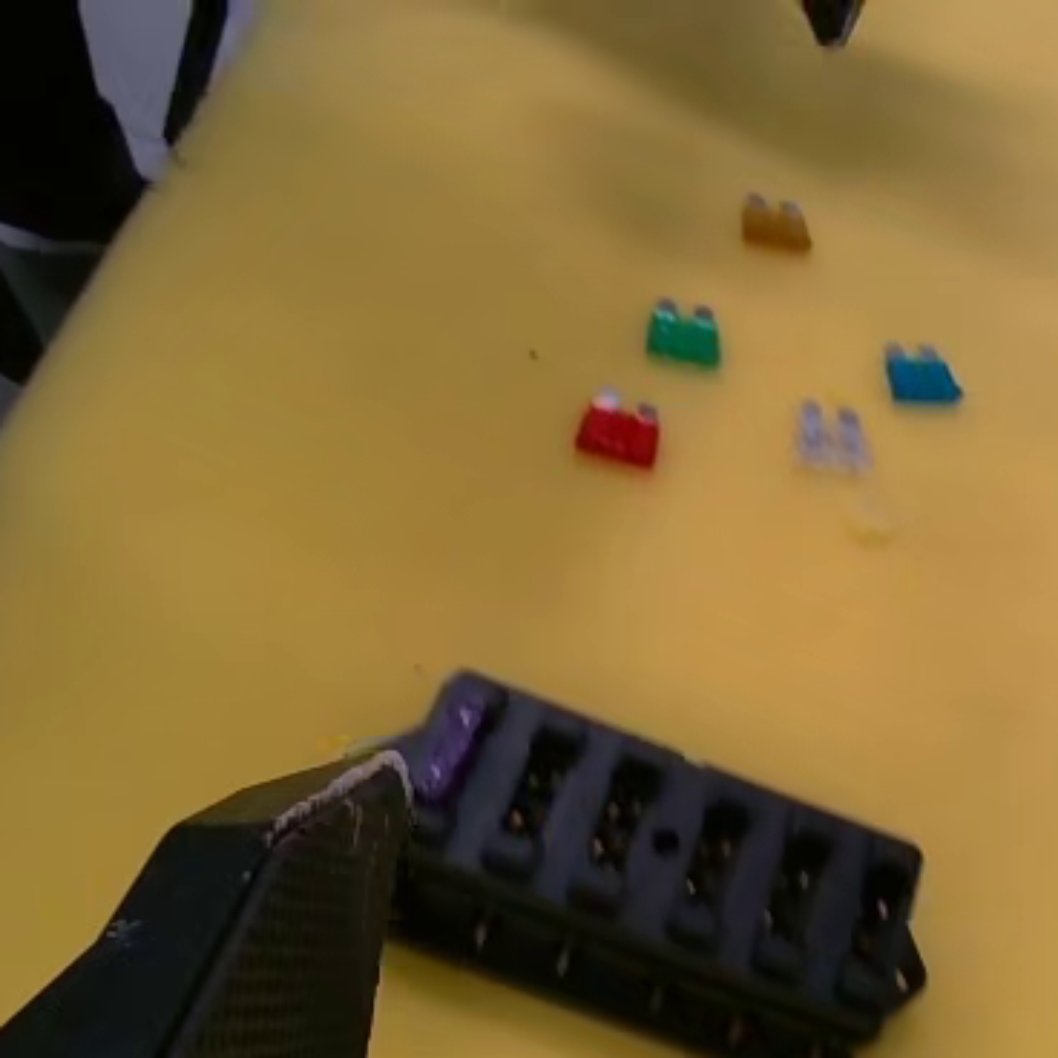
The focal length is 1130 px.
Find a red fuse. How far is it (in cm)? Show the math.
Location: (616, 432)
Opposite edges: (584, 419), (656, 438)
Size in the image = sqrt((656 - 584)^2 + (438 - 419)^2) = 74 px
Actual size ≈ 1.6 cm
Depth = focal length * actual size / size in the image = 1130 * 1.6 / 74 = 24.4 cm
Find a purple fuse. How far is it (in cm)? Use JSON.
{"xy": [458, 734], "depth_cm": 18.5}
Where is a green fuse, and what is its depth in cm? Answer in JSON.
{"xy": [674, 337], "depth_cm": 26.3}
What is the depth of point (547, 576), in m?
0.232
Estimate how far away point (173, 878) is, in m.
0.071
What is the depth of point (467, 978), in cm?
19.7
